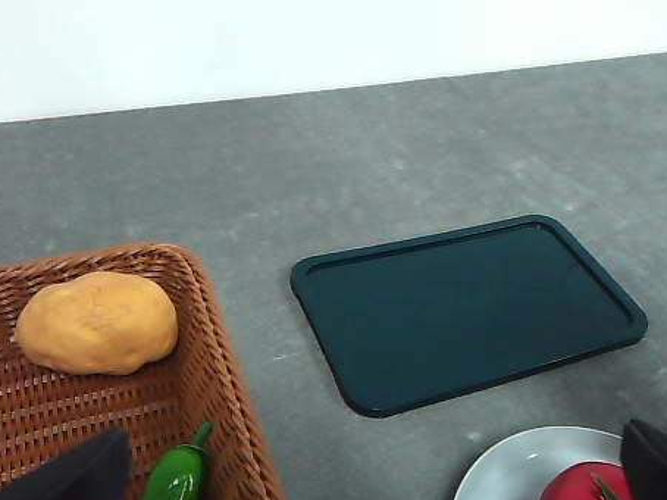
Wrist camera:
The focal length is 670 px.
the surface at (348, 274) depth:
55.6 cm
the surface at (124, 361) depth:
42.8 cm
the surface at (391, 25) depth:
79.0 cm
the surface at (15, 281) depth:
44.8 cm
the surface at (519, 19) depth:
85.2 cm
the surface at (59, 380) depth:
44.6 cm
